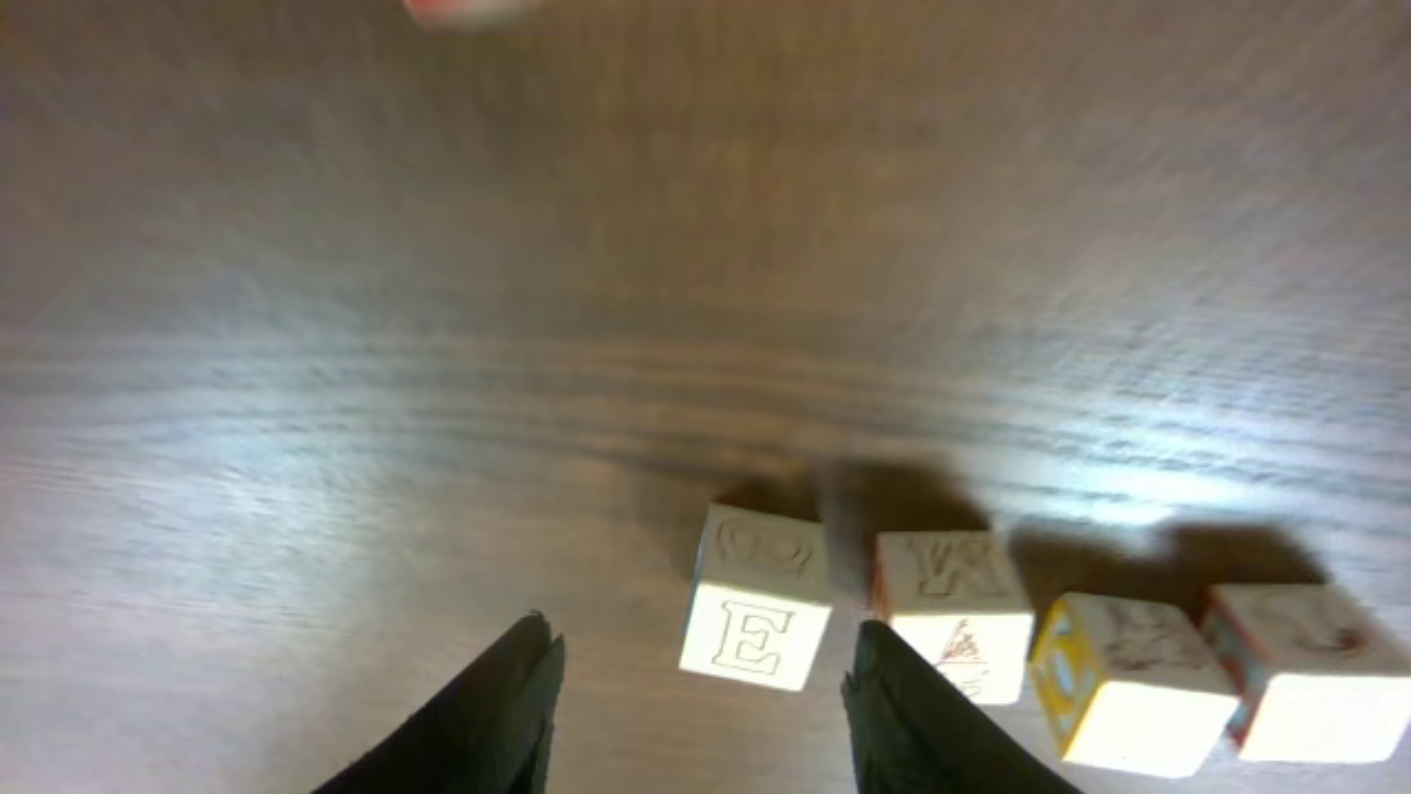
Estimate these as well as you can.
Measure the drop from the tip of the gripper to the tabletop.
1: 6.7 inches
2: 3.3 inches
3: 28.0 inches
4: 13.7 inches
2
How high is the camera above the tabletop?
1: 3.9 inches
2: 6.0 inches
2
